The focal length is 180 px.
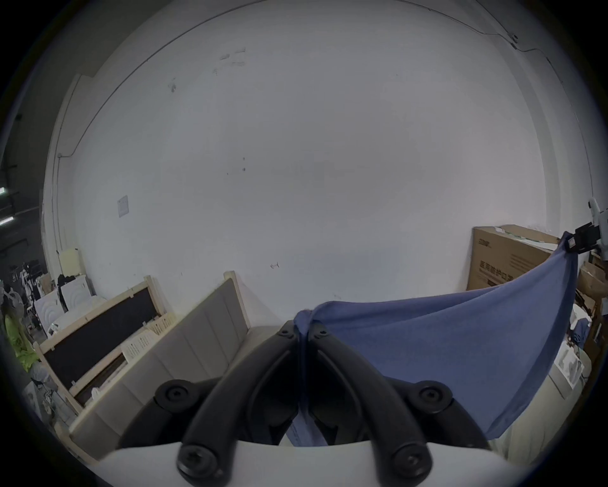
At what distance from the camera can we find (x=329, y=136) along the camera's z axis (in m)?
0.800

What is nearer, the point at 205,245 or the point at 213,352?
the point at 213,352

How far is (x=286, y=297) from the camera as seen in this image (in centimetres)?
102.8

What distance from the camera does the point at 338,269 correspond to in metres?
0.955

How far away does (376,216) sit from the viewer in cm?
86.6

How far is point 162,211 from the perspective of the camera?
99.5 centimetres

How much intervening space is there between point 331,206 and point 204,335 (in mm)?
846

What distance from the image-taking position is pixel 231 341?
2.686ft

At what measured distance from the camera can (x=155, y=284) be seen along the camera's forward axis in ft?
3.797

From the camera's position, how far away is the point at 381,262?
36.12 inches

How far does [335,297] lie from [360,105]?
1.074m

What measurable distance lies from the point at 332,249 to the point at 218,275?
731mm

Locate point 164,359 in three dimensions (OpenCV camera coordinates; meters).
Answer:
(-0.467, 0.382, 0.396)

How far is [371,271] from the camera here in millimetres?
935

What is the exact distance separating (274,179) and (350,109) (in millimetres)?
556

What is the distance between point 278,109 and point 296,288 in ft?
3.288

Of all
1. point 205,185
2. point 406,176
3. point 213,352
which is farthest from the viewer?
point 205,185

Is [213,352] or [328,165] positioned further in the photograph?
[328,165]

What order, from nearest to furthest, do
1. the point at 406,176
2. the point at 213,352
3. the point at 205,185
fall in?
the point at 213,352 → the point at 406,176 → the point at 205,185

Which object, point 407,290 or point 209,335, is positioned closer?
point 209,335

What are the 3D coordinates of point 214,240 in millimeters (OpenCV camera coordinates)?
(-538, -25, 998)

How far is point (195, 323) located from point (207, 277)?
0.511 meters

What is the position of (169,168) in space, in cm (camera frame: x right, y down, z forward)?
(-91.0, -51.2, 92.4)
